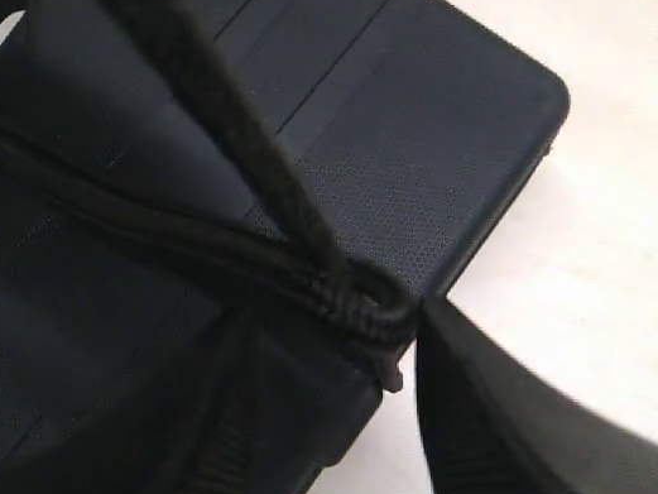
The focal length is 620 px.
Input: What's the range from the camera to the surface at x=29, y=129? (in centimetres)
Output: 20 cm
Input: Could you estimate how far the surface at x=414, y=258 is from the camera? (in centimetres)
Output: 20 cm
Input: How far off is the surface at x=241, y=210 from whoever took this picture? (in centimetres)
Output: 19 cm
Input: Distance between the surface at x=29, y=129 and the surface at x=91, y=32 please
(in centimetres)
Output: 4 cm
